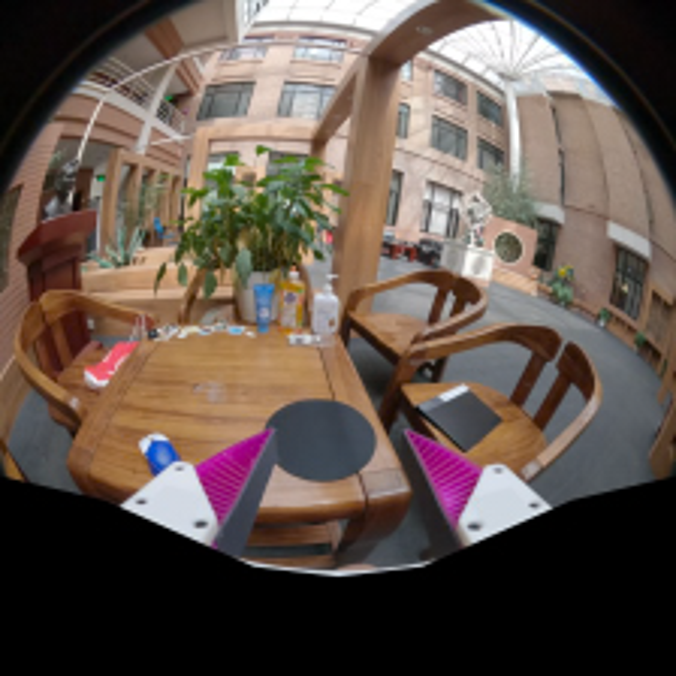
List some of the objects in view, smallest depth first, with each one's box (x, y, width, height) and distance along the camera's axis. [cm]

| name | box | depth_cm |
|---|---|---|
| blue and white tube | [139, 435, 42, 42] | 32.7 |
| black round mat | [266, 398, 108, 85] | 46.3 |
| wooden chair | [380, 323, 224, 157] | 68.6 |
| black notebook | [416, 386, 85, 67] | 79.9 |
| yellow bottle | [281, 266, 24, 69] | 80.1 |
| white pump bottle | [311, 275, 27, 63] | 86.9 |
| wooden chair | [341, 269, 145, 96] | 133.1 |
| green potted plant | [483, 166, 54, 63] | 580.2 |

